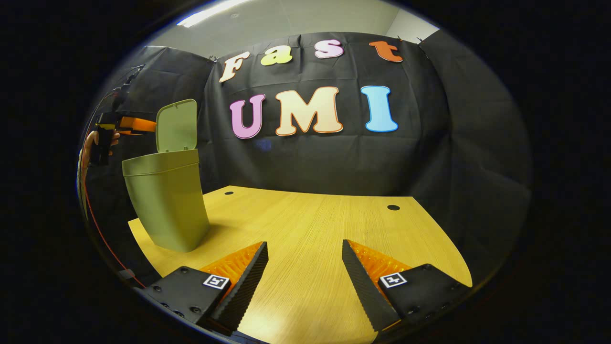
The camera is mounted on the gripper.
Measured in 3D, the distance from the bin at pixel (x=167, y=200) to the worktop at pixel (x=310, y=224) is 14.9 inches.
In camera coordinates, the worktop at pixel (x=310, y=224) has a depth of 17.3 inches.
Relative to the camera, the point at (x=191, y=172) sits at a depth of 12.2 inches.
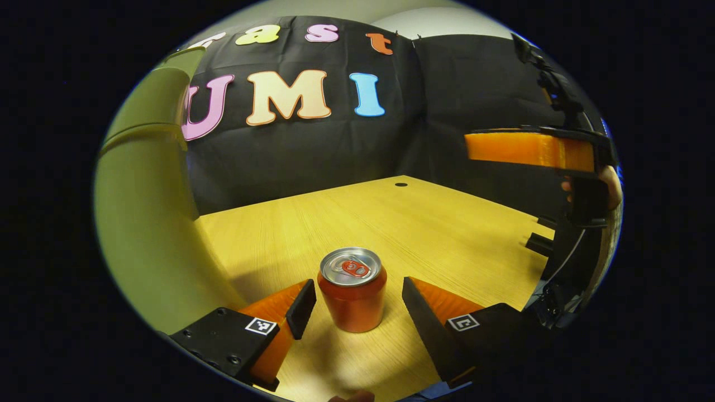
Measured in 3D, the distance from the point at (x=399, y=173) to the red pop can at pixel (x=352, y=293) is 32.8 inches.
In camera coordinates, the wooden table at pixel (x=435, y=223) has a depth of 15.7 inches.
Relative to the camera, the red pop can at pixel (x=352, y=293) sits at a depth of 4.4 inches.
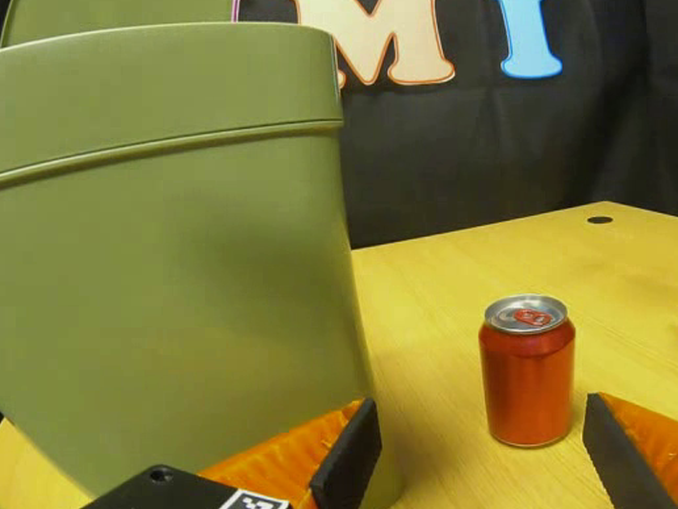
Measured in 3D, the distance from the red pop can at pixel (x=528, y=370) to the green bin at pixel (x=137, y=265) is 7.8 inches.
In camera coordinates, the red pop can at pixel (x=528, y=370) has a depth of 8.1 inches.
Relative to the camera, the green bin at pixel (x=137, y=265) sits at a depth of 5.1 inches.
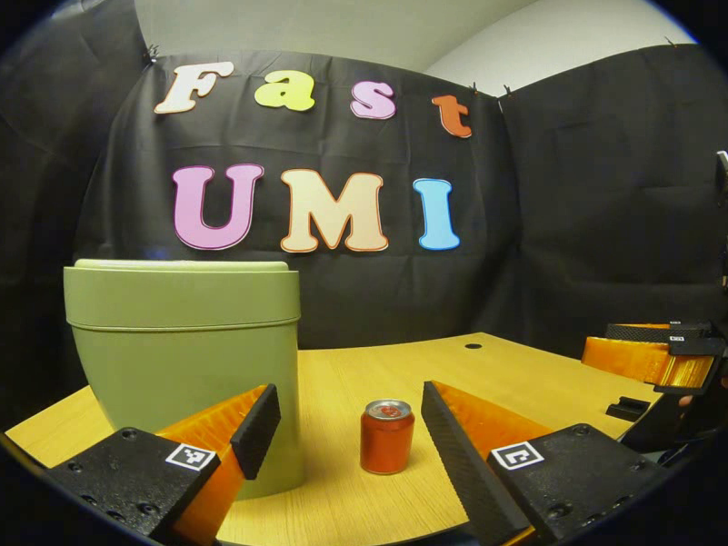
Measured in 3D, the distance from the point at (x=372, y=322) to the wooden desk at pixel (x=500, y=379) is 18.3 inches.
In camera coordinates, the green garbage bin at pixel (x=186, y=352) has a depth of 6.3 inches.
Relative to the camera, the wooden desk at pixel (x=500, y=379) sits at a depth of 20.6 inches.
